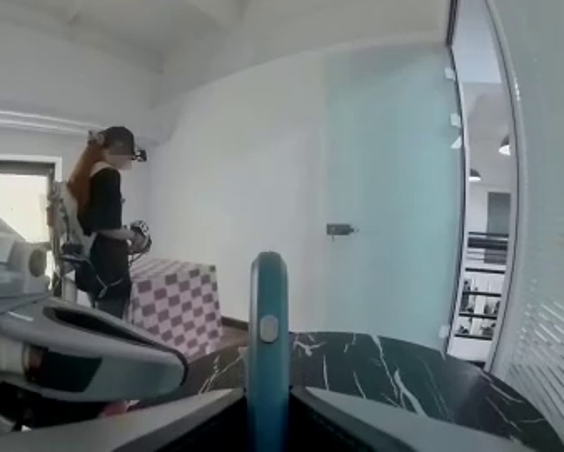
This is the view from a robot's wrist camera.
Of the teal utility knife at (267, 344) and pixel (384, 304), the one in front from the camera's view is the teal utility knife at (267, 344).
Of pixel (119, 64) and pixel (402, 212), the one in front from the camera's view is pixel (402, 212).
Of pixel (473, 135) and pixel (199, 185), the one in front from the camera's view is pixel (473, 135).
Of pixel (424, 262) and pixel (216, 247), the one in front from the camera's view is pixel (424, 262).
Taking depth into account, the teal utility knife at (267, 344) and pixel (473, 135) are eight feet apart.
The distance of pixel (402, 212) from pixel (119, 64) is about eleven feet.
